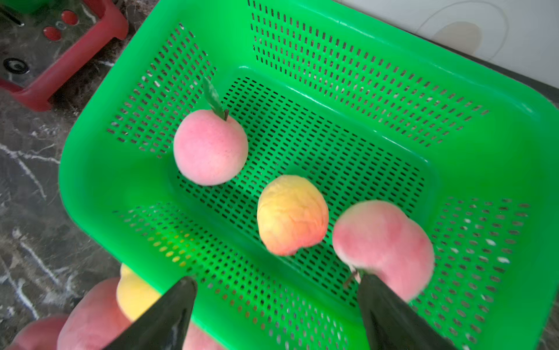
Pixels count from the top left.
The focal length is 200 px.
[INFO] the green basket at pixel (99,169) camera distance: 18.5 cm
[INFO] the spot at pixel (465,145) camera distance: 19.2 cm
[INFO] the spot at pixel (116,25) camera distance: 27.9 cm
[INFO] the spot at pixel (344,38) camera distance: 17.8 cm
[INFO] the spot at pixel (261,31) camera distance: 22.1 cm
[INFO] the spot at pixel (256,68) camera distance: 26.9 cm
